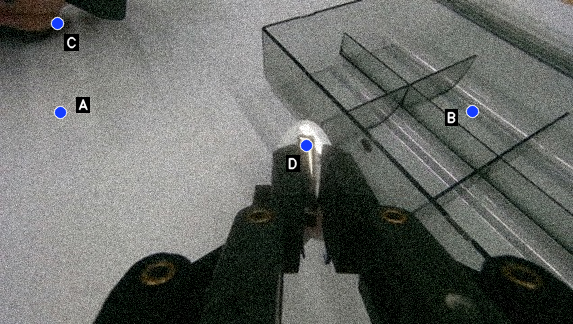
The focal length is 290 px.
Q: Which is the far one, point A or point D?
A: point A
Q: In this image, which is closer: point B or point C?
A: point B
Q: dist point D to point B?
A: 145 mm
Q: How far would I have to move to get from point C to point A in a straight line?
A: 110 mm
